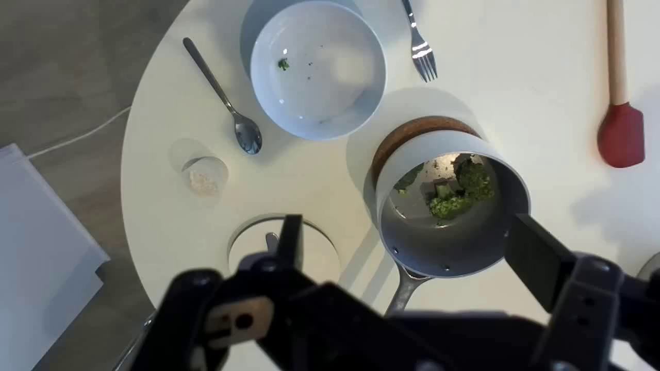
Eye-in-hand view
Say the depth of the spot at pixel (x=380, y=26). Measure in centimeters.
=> Close to 51.6 centimeters.
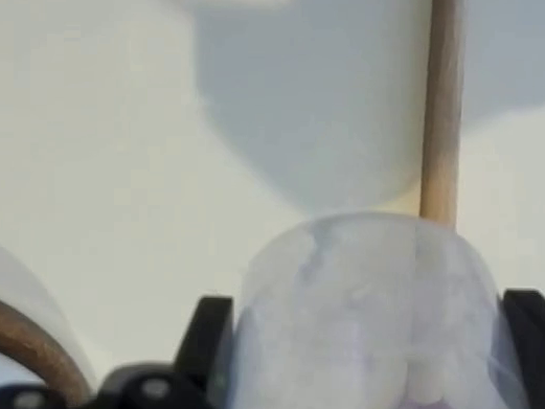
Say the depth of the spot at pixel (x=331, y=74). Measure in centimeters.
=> Close to 34.8 centimeters.
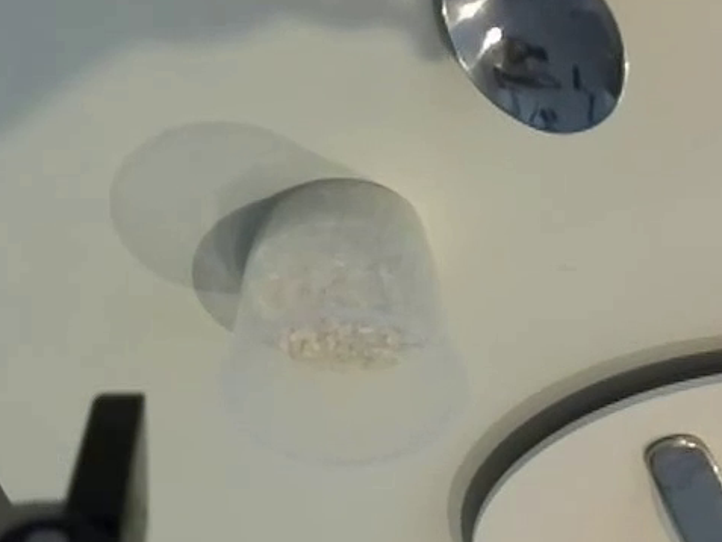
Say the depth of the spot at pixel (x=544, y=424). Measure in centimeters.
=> Close to 42.9 centimeters.
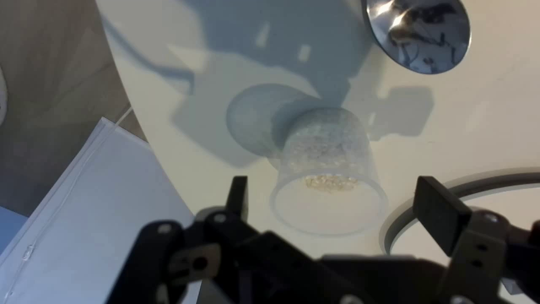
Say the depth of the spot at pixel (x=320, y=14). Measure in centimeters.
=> Close to 17.1 centimeters.
